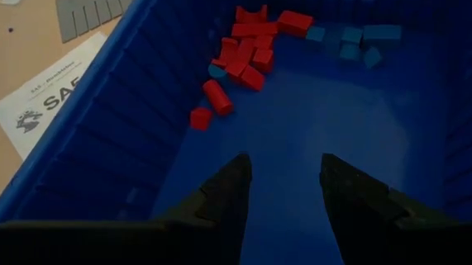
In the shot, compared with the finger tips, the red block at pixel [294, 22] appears higher.
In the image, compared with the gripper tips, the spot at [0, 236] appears lower.
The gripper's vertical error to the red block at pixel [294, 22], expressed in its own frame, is 54 millimetres up.
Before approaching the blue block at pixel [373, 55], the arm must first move 174 millimetres right and 2 millimetres up.
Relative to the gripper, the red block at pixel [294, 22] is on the right.
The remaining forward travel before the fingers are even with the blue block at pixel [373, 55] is 359 millimetres.
